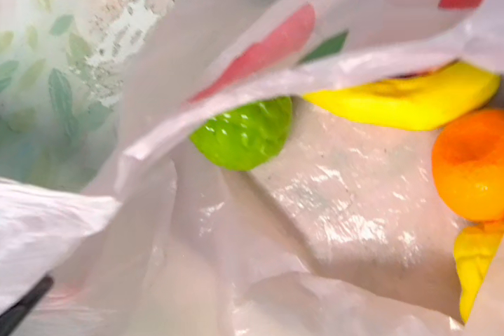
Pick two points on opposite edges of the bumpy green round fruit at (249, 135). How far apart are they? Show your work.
Actual size: about 6.2 cm
Edge pixels: (204, 154), (292, 119)
Size in the image = sqrt((292 - 204)^2 + (154 - 119)^2) = 95 px
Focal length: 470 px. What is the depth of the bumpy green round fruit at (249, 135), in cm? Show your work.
Depth = focal length * actual size / size in the image = 470 * 6.2 / 95 = 30.7 cm
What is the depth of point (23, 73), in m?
0.452
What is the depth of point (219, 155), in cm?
30.5
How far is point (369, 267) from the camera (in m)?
0.322
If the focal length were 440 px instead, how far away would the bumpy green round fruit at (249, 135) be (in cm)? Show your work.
Depth = focal length * actual size / size in the image = 440 * 6.2 / 95 = 28.7 cm
